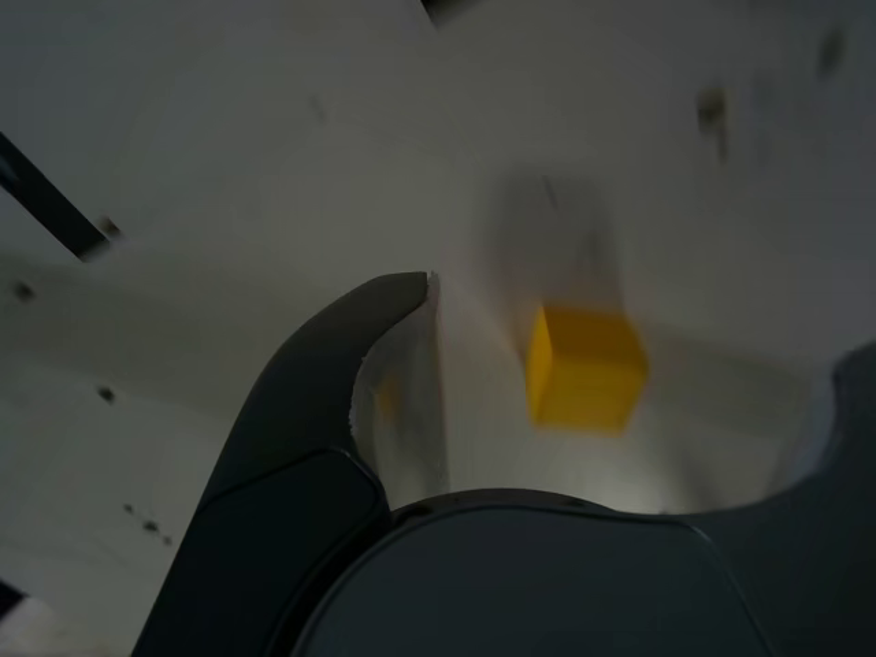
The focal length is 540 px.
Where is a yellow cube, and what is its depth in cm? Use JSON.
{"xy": [589, 363], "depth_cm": 20.6}
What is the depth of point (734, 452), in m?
0.286
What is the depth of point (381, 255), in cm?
23.3
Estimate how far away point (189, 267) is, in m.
0.243
